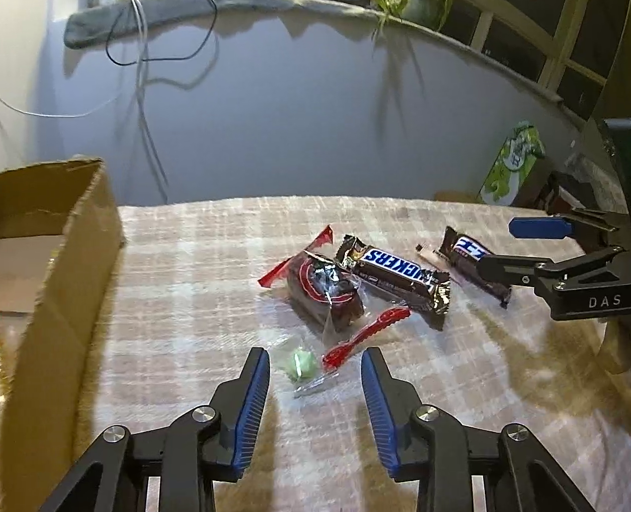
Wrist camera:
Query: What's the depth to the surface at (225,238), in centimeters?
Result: 21.4 cm from the camera.
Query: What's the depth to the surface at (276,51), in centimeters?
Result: 48.2 cm from the camera.
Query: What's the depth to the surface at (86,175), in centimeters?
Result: 15.6 cm from the camera.
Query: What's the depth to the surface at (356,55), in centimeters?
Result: 52.2 cm from the camera.
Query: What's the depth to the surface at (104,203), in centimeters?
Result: 15.0 cm from the camera.
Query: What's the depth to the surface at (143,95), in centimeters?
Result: 46.1 cm from the camera.
